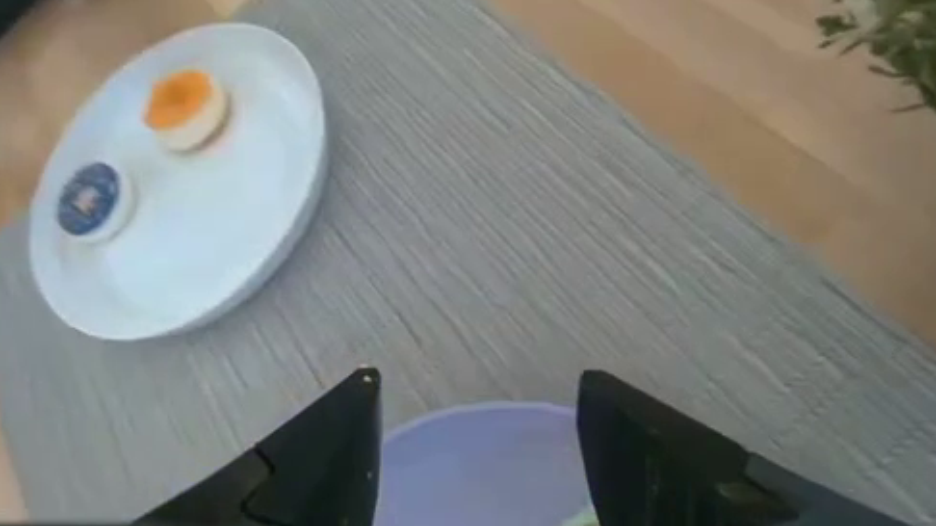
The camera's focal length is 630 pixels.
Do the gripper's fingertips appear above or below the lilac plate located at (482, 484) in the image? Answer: above
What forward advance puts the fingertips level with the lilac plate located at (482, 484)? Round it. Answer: 0.11 metres
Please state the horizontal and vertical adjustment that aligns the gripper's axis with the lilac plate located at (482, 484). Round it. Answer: right: 0.01 metres; down: 0.10 metres
